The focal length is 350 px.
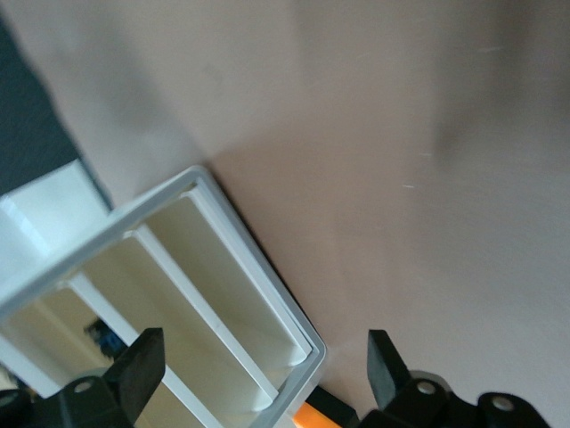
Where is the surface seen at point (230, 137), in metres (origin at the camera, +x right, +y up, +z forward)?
(-0.052, 0.072, 0.309)

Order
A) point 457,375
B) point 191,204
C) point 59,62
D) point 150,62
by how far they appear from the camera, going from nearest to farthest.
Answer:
point 457,375
point 150,62
point 191,204
point 59,62

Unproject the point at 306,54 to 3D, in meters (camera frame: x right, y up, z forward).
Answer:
(0.011, 0.096, 0.203)

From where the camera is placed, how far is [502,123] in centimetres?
15.5

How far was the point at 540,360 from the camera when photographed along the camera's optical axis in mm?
220

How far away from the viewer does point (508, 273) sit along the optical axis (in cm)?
19.8

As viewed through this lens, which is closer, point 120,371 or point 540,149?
point 120,371

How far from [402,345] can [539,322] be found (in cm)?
13.7

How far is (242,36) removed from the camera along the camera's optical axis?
0.228 meters

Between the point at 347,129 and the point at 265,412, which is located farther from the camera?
the point at 265,412

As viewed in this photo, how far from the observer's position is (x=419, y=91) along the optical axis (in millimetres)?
171

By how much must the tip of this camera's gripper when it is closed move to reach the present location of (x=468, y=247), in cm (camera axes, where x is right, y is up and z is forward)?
(11.9, 4.4, 4.2)

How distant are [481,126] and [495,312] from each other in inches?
5.04

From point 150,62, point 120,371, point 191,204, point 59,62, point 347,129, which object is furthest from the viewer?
point 59,62

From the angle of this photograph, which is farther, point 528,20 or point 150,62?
point 150,62

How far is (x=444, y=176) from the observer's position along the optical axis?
189 millimetres

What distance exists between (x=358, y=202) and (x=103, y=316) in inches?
9.38

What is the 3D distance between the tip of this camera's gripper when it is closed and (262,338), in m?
0.368

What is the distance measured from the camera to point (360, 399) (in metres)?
0.472

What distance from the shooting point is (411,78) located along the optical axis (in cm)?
17.1

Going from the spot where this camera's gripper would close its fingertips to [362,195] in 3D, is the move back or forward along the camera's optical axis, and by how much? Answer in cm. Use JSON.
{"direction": "forward", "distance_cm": 7.7}

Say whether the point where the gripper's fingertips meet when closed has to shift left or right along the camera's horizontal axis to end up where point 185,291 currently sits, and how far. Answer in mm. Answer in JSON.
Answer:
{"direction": "left", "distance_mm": 92}

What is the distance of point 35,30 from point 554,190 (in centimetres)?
61.3

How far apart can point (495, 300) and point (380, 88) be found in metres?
0.149

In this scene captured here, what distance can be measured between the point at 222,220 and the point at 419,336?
0.729 feet

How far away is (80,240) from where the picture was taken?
31.7cm

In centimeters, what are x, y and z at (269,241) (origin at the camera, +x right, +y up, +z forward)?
(-2.0, -2.5, 37.8)
